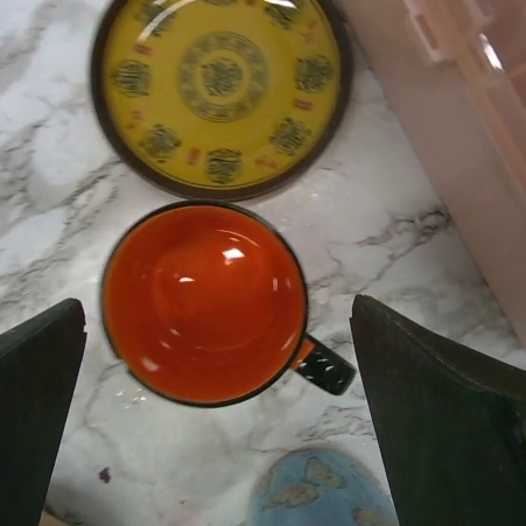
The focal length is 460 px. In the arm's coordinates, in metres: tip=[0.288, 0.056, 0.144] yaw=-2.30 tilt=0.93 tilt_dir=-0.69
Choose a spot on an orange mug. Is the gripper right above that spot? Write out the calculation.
Orange mug: pixel (204, 292)
Going straight down, the gripper lands at: (236, 293)
Offset right in the image ~ -0.019 m
Offset up in the image ~ 0.000 m
Image right, in the arm's axes = (cos(yaw), sin(yaw)) = (cos(-2.30), sin(-2.30)) = (-0.666, -0.746)
Image up, in the arm's axes = (-sin(yaw), cos(yaw)) = (0.746, -0.666)
Move = offset right * image right + offset up * image up = -0.019 * (-0.666, -0.746) + 0.000 * (0.746, -0.666) = (0.013, 0.014) m
Goal = tip + move = (0.288, 0.056) + (0.013, 0.014) = (0.301, 0.070) m
Distance to move = sqrt(0.013**2 + 0.014**2) = 0.019 m
Lined up (within 0.02 m)? 0.019 < 0.02, so yes
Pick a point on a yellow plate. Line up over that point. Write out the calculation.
Yellow plate: pixel (223, 64)
Going straight down, the gripper lands at: (236, 293)
Offset right in the image ~ -0.006 m
Offset up in the image ~ 0.138 m
Image right, in the arm's axes = (cos(yaw), sin(yaw)) = (cos(-2.30), sin(-2.30)) = (-0.666, -0.746)
Image up, in the arm's axes = (-sin(yaw), cos(yaw)) = (0.746, -0.666)
Move = offset right * image right + offset up * image up = -0.006 * (-0.666, -0.746) + 0.138 * (0.746, -0.666) = (0.107, -0.087) m
Goal = tip + move = (0.288, 0.056) + (0.107, -0.087) = (0.395, -0.031) m
Distance to move = sqrt(0.107**2 + (-0.087)**2) = 0.138 m
Lined up before the move (within 0.02 m)? 0.138 >= 0.02, so no
